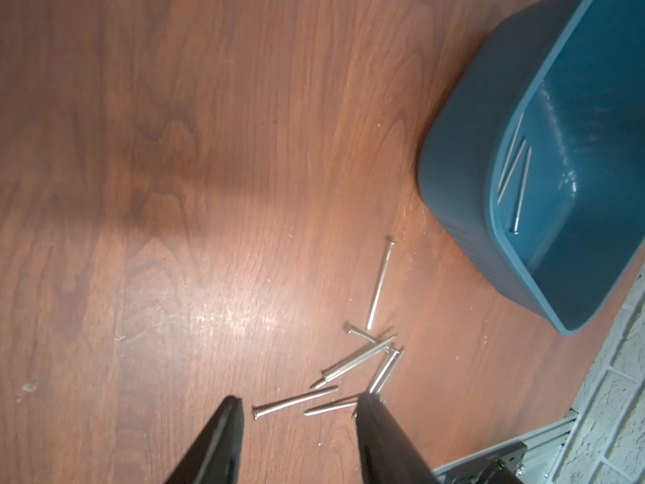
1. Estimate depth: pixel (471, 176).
15.8 cm.
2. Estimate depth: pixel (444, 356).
29.9 cm.
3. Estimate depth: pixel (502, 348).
35.6 cm.
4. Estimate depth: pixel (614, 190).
28.8 cm.
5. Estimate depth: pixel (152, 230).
13.4 cm.
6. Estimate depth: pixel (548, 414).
52.4 cm.
